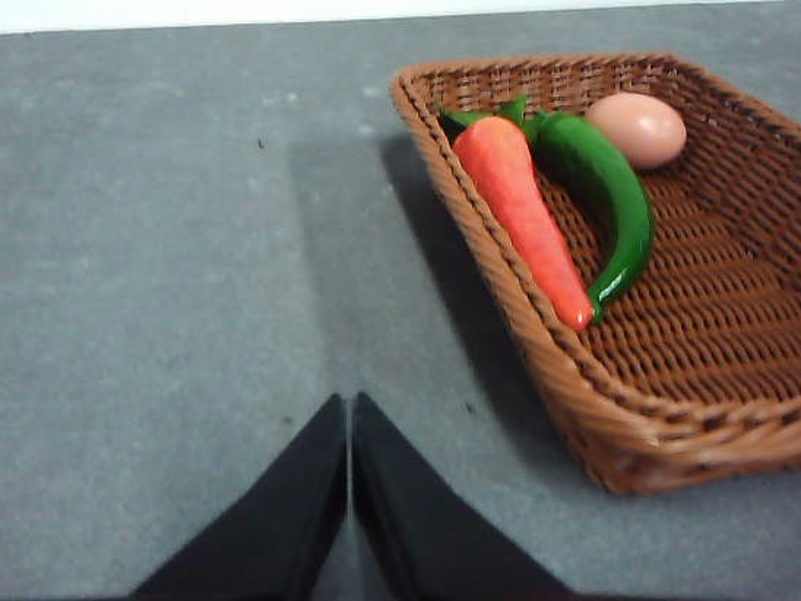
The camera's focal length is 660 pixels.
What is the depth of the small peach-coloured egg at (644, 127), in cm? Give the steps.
Real size ≈ 5.3 cm
Opposite edges: (612, 95), (675, 158)
Size in pixels = √((675 - 612)² + (158 - 95)²) = 89 px
Distance from the camera = focal length · real size / size in pixels = 660 · 5.3 / 89 = 39.3 cm
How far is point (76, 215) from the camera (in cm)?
39.4
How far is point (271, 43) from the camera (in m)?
0.66
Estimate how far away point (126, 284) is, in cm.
34.0
